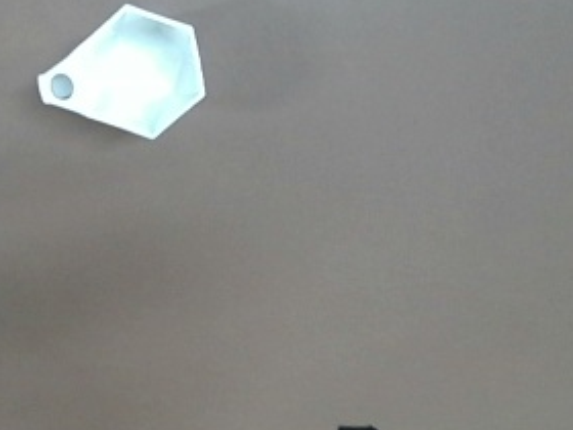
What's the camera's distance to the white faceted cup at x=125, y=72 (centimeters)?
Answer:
58.6 cm
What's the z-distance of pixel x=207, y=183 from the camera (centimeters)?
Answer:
63.5 cm
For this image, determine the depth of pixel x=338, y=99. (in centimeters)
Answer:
64.0 cm
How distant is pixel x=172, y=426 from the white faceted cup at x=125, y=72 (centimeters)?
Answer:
30.5 cm
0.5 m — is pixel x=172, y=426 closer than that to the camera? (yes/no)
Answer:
no
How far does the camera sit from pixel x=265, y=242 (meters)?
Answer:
0.653 m
